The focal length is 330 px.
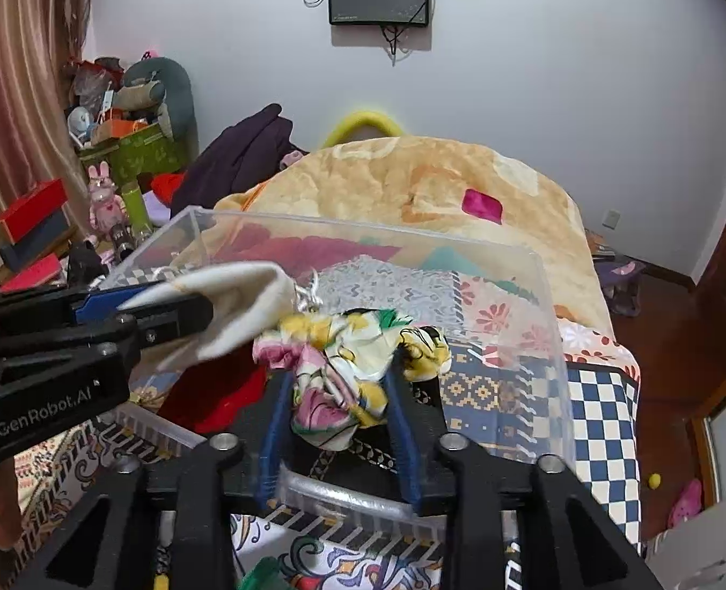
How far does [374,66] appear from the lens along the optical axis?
1.169 meters

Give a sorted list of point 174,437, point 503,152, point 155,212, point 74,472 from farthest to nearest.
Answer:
point 503,152, point 155,212, point 74,472, point 174,437

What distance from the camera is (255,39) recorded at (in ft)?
3.690

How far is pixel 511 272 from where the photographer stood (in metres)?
0.200

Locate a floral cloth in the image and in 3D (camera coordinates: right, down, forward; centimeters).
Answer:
(344, 367), at (-0.7, 2.8, 12.6)

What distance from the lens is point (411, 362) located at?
5.51 inches

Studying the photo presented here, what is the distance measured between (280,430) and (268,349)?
0.063 meters

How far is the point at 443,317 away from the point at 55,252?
1.193 m

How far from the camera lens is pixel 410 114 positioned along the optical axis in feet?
4.218

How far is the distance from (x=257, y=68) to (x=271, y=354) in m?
1.589

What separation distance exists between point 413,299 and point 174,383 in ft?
0.572

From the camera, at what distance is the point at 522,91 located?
3.594ft

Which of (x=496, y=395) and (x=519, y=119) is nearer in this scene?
(x=496, y=395)

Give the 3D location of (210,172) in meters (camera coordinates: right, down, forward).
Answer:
(-0.375, -0.309, 0.724)

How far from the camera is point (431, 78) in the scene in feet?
3.797

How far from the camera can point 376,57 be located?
1.137 metres

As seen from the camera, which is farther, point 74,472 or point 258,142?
point 258,142

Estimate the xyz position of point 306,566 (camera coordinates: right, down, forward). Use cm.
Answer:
(-2.4, 13.2, 12.0)
